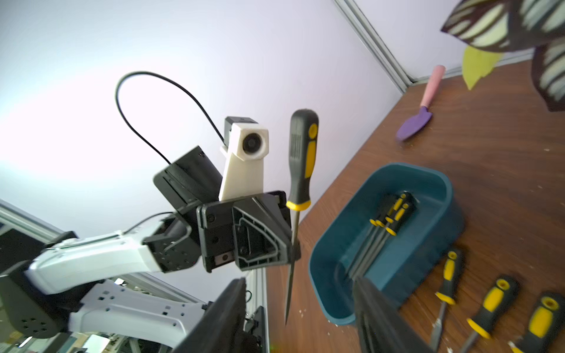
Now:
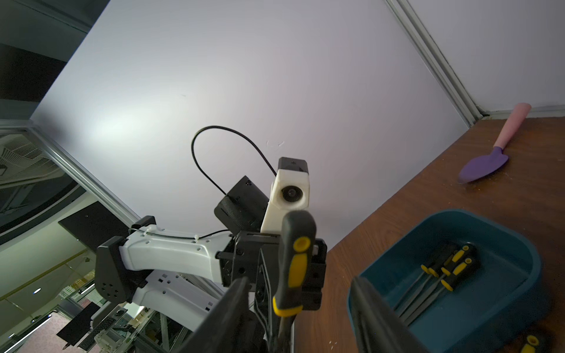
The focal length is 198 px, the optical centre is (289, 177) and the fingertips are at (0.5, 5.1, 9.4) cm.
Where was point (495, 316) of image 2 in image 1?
[422, 242]
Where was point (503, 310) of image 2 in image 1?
[428, 235]
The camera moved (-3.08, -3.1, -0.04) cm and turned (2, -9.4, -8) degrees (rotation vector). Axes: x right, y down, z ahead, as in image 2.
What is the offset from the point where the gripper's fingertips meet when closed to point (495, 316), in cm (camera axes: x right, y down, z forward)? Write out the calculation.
Match in image 1: (422, 242)
Lens distortion: small, but non-square pixels can throw off triangulation
Estimated depth ≈ 20.9 cm
Right of the camera ≈ 21.8 cm
Down from the camera ≈ 13.7 cm
From the fingertips = (right, down, depth) − fingertips = (21.8, 13.7, 20.9) − (0.5, 5.1, 9.4) = (21.3, 8.6, 11.5) cm
Would closing now pinch that exact spot? no
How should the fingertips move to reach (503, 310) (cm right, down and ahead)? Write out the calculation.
Match in image 1: (428, 235)
Lens distortion: small, but non-square pixels can throw off triangulation
Estimated depth ≈ 20.8 cm
Right of the camera ≈ 22.6 cm
Down from the camera ≈ 13.1 cm
From the fingertips = (right, down, depth) − fingertips = (22.6, 13.1, 20.8) − (0.5, 5.1, 9.4) = (22.1, 8.0, 11.4) cm
Would closing now pinch that exact spot? no
